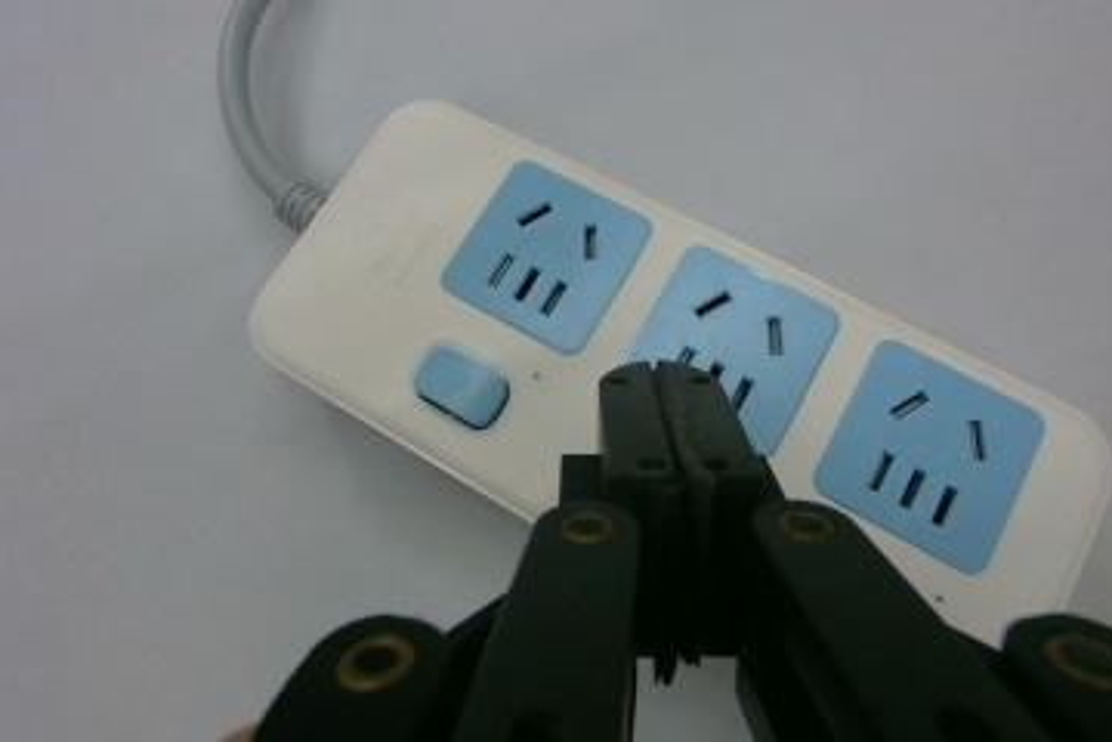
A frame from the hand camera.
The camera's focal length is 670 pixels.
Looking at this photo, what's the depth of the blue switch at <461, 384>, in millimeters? It's 132 millimeters away.
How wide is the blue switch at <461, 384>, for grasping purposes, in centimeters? I'd say 1.1 centimeters.
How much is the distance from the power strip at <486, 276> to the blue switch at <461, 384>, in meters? It's about 0.024 meters.
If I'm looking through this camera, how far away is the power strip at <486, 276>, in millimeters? I'd say 139 millimeters.
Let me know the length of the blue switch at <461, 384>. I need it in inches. I make the blue switch at <461, 384> about 0.7 inches.
